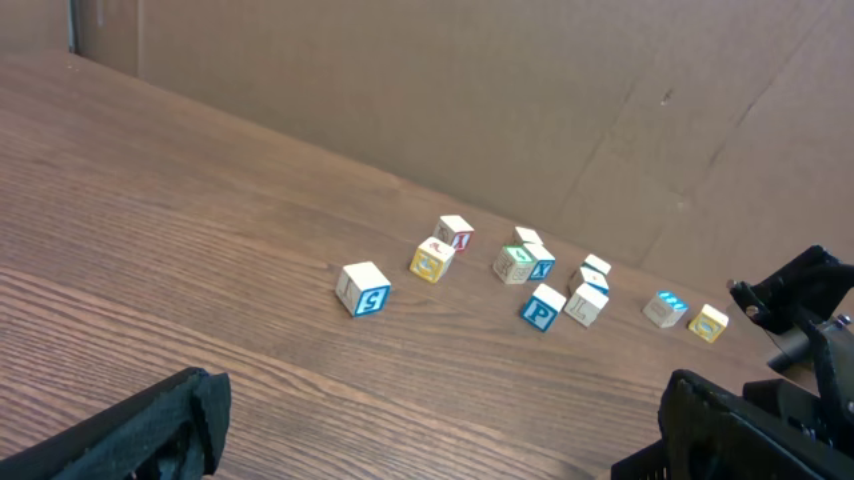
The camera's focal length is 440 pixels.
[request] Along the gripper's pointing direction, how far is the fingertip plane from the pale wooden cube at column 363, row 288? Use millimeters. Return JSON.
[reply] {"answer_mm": 218}
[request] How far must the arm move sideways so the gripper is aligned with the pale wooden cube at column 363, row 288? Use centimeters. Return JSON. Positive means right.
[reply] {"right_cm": -5.0}
